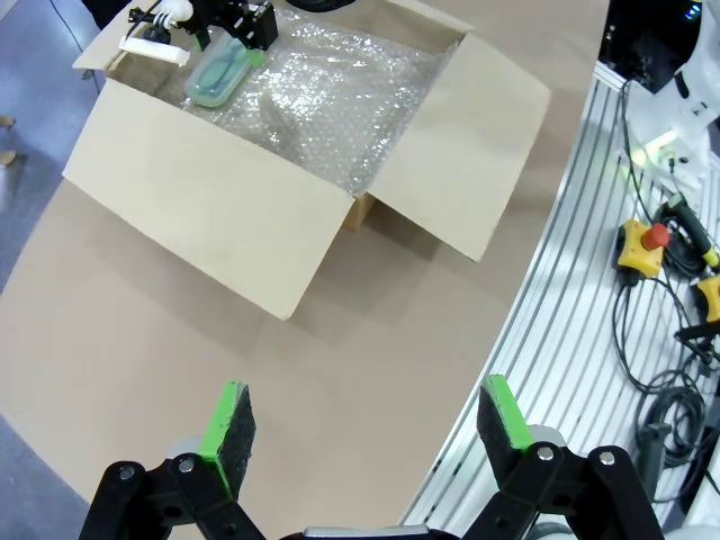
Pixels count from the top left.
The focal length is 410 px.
Q: Is distance camera to the bubble wrap seen at (339, 101) smaller than 70 cm? Write 1 for yes and 0 for no.
A: 1
Q: How far back from the lens is the mint green case seen at (219, 73)?
A: 46.2 cm
Q: Tell me how far it is between the cardboard box seen at (204, 191) and the mint green case seen at (219, 73).
A: 20.6 cm
Q: Of the surface at (304, 61) and the cardboard box seen at (204, 191), which sits deeper in the scene?
A: The surface at (304, 61)
Q: Range to the surface at (707, 253)?
A: 59.6 cm
Q: What's the depth of the surface at (64, 173) in this frame?
A: 38.6 cm
Q: Nearer to camera: the surface at (326, 468), or the surface at (56, 16)?
A: The surface at (326, 468)
Q: Estimate depth: the surface at (423, 71).
A: 47.3 cm
